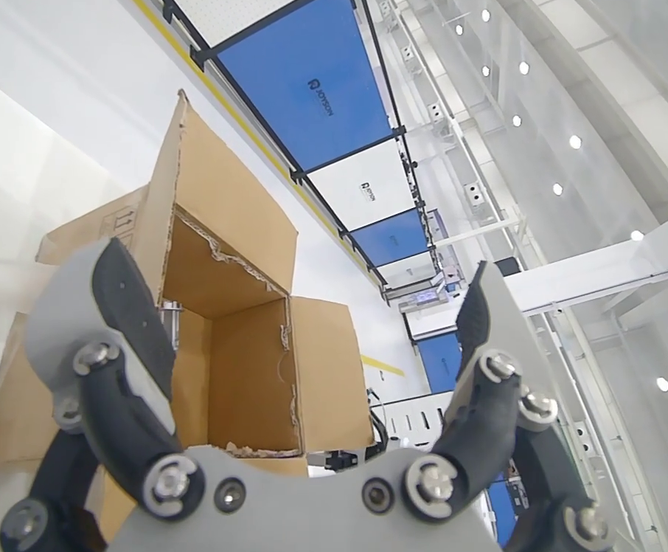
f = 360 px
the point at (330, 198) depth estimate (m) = 3.41
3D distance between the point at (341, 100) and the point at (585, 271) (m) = 4.45
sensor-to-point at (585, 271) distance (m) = 5.07
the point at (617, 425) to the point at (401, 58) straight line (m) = 6.94
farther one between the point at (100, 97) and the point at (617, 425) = point at (617, 425)
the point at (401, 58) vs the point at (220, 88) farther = point at (401, 58)
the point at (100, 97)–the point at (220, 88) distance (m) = 1.13
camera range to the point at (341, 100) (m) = 2.50
